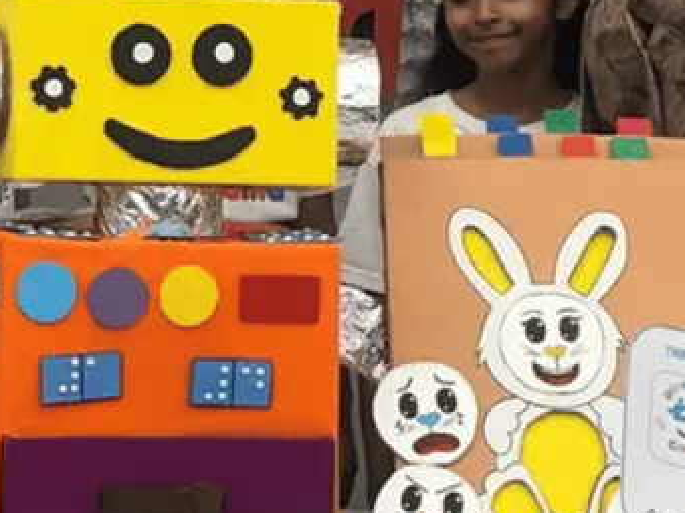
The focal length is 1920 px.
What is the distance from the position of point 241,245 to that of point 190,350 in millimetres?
99

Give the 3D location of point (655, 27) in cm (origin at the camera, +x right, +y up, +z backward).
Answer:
(35, 26, -219)

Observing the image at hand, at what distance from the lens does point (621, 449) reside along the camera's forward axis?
69.2 inches

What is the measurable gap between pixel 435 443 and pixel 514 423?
8 cm

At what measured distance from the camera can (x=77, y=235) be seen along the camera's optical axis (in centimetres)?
165

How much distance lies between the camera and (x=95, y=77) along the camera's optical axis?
5.23ft

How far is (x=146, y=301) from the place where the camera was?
1.61 metres

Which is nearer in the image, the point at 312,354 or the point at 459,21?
the point at 312,354

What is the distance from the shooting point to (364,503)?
2.11m

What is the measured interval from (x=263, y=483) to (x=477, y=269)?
298 mm

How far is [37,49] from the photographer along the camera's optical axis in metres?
1.58

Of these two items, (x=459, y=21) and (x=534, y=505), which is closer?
(x=534, y=505)

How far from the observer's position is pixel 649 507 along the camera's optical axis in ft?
5.36

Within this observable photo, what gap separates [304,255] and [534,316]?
260 mm

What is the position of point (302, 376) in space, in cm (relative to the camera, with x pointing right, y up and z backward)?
(-4, -10, -167)

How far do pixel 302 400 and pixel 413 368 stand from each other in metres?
0.14

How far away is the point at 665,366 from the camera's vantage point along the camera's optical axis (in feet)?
5.29

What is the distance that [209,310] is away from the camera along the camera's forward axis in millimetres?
1617

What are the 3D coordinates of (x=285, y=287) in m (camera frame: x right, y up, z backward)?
(-0.05, -0.03, -1.64)

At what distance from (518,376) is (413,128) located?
0.86 meters
